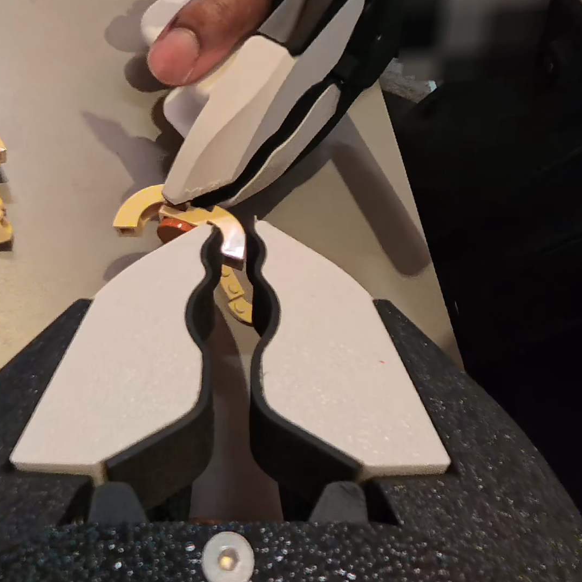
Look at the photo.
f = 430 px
How far does pixel (402, 218) lie from the point of view of this shot?
271 millimetres.
How far does pixel (370, 505) lie from the point of view of this shot?
65 millimetres.
How far does pixel (508, 221) lie from the point of view of this shot?
234 millimetres.
